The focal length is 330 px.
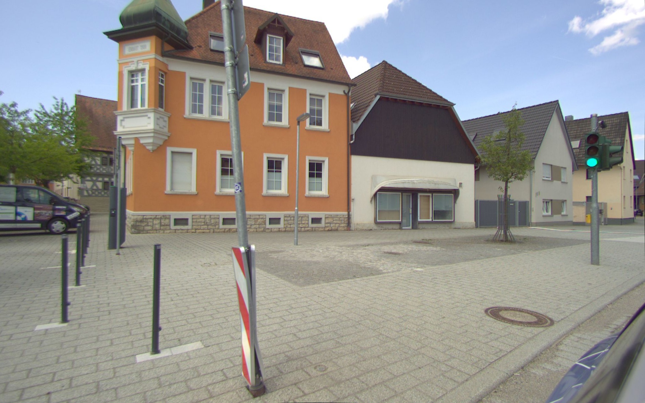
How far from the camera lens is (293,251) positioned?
9.56m

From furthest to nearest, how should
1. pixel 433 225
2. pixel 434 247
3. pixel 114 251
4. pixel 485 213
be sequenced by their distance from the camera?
pixel 485 213 > pixel 433 225 > pixel 434 247 > pixel 114 251

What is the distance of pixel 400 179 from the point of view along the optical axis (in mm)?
18380

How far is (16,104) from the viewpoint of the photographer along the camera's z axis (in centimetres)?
1175

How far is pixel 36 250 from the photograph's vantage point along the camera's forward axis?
9.58m

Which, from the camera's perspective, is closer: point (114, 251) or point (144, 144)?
point (114, 251)

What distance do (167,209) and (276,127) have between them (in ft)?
20.6

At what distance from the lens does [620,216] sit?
29729mm

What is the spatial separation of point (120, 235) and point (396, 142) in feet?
47.2

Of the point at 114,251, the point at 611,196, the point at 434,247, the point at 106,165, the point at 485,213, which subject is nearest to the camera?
the point at 114,251

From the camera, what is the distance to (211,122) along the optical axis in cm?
1547

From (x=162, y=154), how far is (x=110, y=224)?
5662 mm

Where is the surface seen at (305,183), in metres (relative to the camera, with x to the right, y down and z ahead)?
(-0.63, -0.71, 17.05)

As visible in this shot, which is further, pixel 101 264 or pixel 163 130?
pixel 163 130

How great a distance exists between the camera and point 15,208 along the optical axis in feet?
42.3

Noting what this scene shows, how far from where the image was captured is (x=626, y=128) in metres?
30.7

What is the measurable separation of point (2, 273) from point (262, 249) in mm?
5621

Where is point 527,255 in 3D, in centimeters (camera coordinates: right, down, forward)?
(580, 153, 925)

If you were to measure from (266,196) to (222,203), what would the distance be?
2.09 metres

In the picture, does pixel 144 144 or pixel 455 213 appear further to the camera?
pixel 455 213

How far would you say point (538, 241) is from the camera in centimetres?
1239

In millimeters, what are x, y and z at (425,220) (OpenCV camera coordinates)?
(6225, 1291, 19393)

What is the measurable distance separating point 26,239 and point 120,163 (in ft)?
21.1
